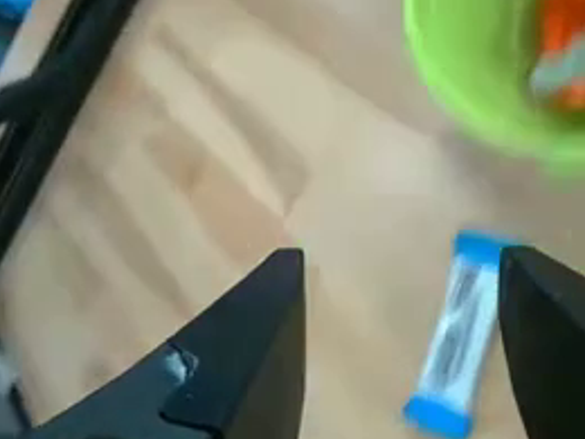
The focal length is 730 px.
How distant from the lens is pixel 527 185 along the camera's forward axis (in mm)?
347

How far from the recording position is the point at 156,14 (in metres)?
0.605

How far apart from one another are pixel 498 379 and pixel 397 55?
189mm

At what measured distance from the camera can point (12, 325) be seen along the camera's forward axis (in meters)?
0.676

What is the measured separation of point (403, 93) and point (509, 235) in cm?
10.7

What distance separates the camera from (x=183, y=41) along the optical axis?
57.0 centimetres

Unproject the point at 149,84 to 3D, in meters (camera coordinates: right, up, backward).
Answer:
(-0.113, 0.109, -0.592)

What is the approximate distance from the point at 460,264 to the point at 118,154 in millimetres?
343

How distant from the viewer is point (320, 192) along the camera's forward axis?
0.442 metres

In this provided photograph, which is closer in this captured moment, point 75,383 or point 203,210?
point 203,210

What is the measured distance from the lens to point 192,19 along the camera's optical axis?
56.7 centimetres

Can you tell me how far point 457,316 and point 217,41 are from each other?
29.3 cm

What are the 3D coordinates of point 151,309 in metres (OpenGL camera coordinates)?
(-0.098, -0.063, -0.537)

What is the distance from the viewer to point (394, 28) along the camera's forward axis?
42.3cm

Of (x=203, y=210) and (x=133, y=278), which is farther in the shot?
(x=133, y=278)

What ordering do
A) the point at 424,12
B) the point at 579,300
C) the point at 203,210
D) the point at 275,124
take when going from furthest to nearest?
the point at 203,210
the point at 275,124
the point at 424,12
the point at 579,300

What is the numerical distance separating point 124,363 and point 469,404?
0.940 ft

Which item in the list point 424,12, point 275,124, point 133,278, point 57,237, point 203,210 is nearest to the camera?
point 424,12

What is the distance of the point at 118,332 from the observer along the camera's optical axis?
1.842 ft

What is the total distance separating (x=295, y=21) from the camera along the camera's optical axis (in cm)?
48.3

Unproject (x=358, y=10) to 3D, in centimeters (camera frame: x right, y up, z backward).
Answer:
(4.1, 13.0, -44.5)

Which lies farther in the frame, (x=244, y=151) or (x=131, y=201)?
(x=131, y=201)

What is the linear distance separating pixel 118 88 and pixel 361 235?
30.5 centimetres
